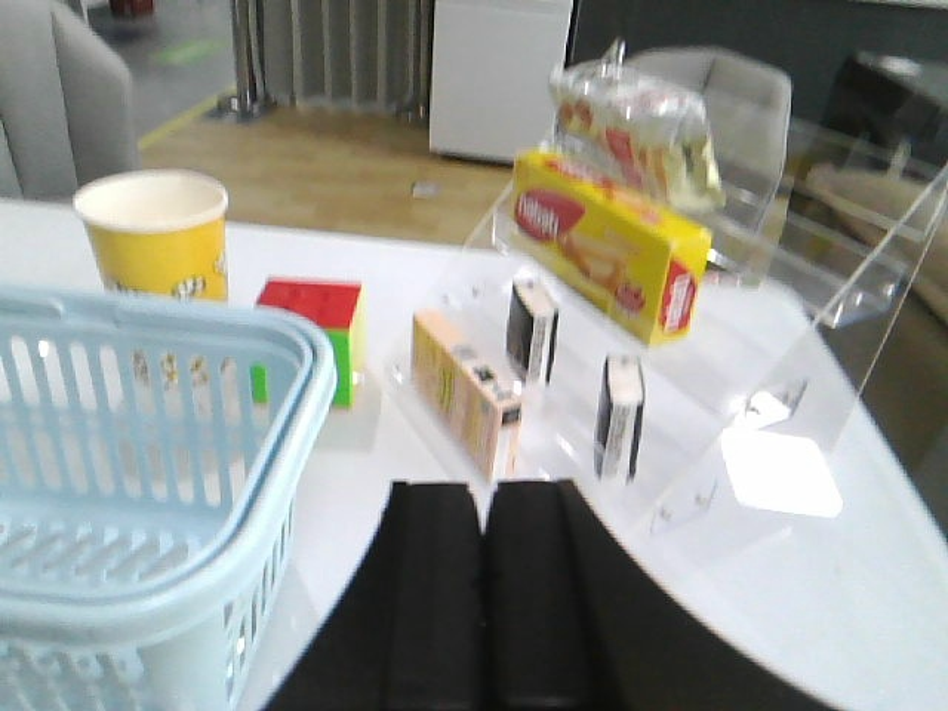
Question: I'm about to grab the pale yellow box near (633, 255). How wide is it, in mm? Just the number.
Answer: 86

Question: Checking: how far is the basket near (163, 421) from the pale yellow box near (633, 255), in mm? Just the number.
Answer: 338

Question: The pale yellow box near (633, 255) — depth, in mm? Just the number.
Answer: 511

